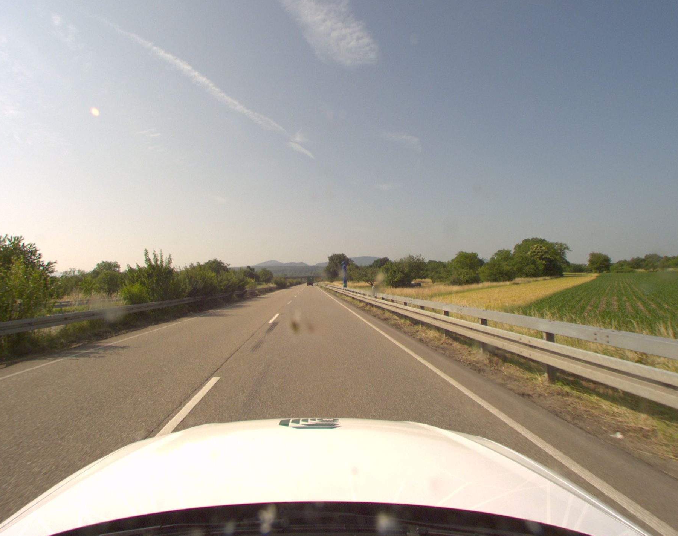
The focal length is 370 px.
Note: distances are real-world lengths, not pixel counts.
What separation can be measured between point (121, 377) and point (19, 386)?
143cm

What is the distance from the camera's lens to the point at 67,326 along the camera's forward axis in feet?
33.2

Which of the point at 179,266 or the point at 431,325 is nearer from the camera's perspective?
the point at 431,325

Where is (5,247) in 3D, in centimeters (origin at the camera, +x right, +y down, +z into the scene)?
(-4823, -303, 4843)

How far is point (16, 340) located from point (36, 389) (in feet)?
15.6

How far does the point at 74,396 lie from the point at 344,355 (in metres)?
4.70

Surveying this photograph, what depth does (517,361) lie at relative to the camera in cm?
680

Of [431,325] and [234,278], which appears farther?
[234,278]

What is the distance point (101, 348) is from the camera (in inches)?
320

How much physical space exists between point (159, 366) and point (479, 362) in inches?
237

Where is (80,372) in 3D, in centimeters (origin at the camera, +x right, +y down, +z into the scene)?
(-454, 181, 595)

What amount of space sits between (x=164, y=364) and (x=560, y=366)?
634cm

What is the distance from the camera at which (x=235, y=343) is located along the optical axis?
8.99m

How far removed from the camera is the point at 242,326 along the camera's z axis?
12176 millimetres

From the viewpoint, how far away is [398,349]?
8.19 metres

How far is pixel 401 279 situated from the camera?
2736 inches

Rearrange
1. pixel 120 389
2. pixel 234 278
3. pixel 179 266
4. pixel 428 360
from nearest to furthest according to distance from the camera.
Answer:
1. pixel 120 389
2. pixel 428 360
3. pixel 179 266
4. pixel 234 278

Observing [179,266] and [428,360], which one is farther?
[179,266]

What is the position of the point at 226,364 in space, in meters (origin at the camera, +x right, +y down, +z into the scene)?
(-2.12, 1.79, 6.63)

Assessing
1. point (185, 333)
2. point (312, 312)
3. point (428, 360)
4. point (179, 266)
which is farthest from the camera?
point (179, 266)

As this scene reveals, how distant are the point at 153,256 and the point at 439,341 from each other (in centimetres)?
1356

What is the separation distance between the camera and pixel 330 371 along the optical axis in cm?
615

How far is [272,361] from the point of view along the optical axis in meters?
6.89
